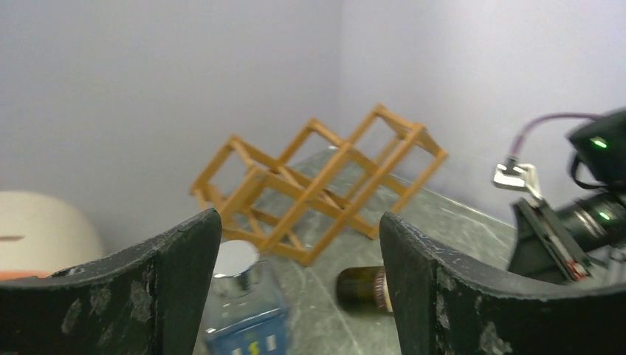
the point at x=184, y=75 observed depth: 58.8 centimeters
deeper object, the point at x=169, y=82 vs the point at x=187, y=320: the point at x=169, y=82
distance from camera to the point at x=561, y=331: 4.6 centimeters
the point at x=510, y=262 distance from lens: 37.9 centimeters
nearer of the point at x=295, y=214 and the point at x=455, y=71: the point at x=295, y=214
